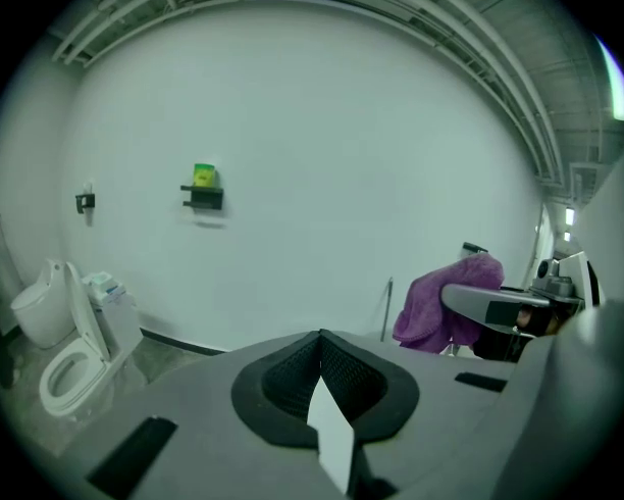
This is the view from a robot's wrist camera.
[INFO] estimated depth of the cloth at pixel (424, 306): 13 centimetres
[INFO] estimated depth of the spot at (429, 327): 12 centimetres
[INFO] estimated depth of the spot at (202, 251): 70 centimetres
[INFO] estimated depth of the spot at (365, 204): 73 centimetres
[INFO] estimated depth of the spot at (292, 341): 9 centimetres
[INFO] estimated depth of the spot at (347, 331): 95 centimetres
